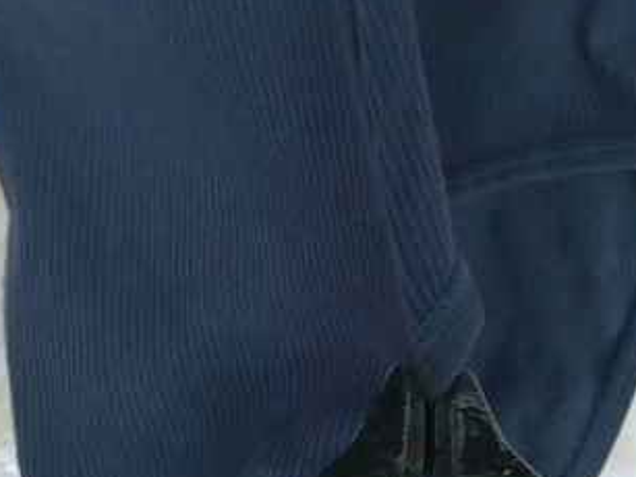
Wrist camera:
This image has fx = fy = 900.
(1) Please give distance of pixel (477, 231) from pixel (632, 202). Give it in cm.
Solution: 4.1 centimeters
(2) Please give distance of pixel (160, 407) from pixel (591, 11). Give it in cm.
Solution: 13.7 centimeters
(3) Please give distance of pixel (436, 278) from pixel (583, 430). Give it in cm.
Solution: 8.7 centimeters
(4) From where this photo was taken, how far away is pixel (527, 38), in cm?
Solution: 21.6 centimeters
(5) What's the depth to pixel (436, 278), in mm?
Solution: 158 millimeters
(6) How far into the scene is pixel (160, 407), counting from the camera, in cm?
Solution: 19.5 centimeters
